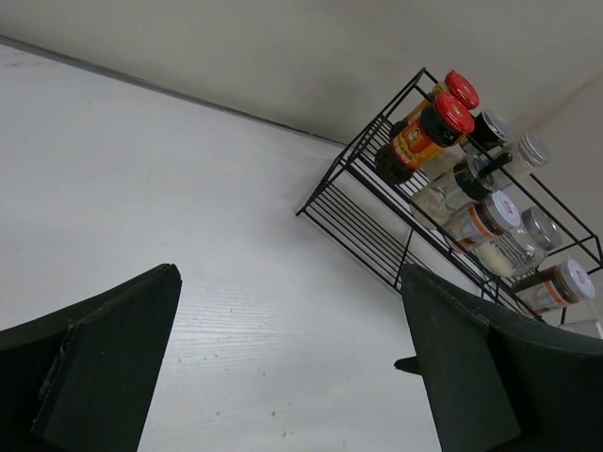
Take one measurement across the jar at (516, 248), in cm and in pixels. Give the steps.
Actual span ≈ 11.5 cm
Opposite edges: (490, 270), (552, 221)
Span in the image = sqrt((552 - 490)^2 + (270 - 221)^2) = 79 px
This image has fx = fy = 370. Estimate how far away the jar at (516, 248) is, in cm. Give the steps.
Depth = focal length * actual span / span in the image = 370 * 11.5 / 79 = 53.9 cm
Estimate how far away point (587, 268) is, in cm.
74.5
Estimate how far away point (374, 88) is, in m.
0.71
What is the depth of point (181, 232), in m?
0.49
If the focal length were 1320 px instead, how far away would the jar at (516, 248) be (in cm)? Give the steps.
Depth = focal length * actual span / span in the image = 1320 * 11.5 / 79 = 192.2 cm
